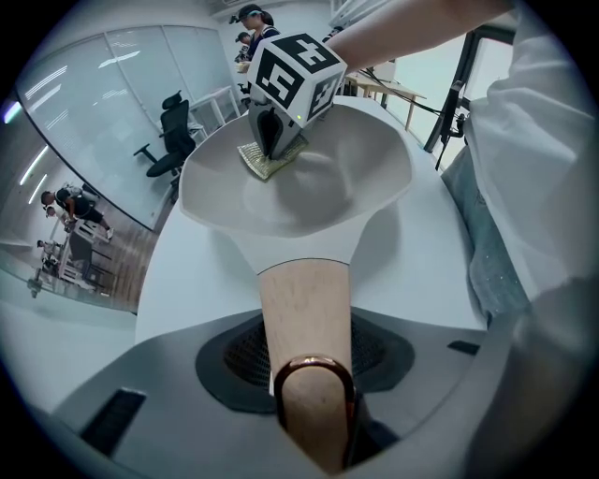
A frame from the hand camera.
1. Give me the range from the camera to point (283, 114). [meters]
0.163 m
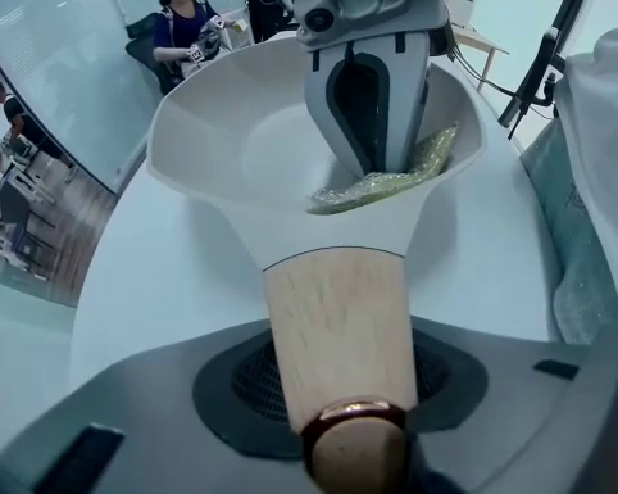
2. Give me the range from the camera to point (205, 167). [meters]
0.170 m
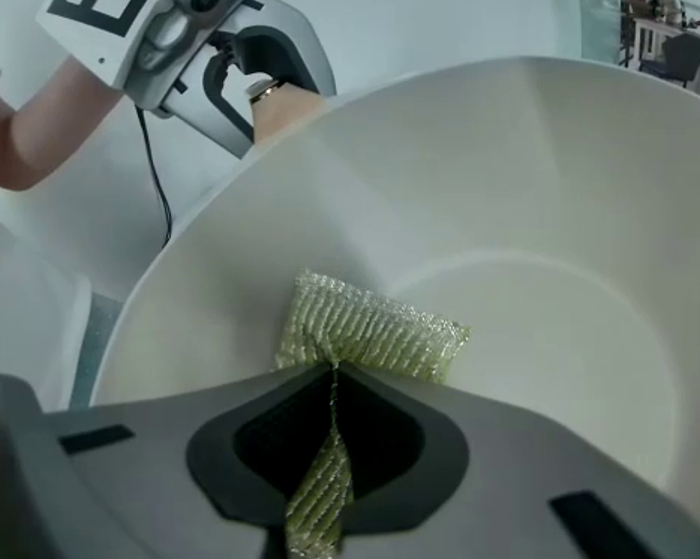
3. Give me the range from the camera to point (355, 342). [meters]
0.119 m
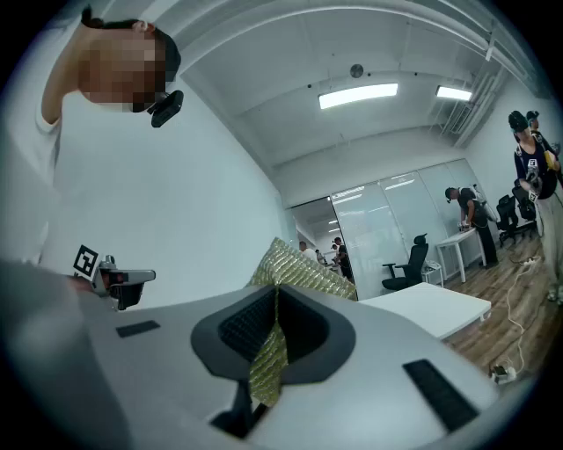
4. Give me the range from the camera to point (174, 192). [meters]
0.557 m
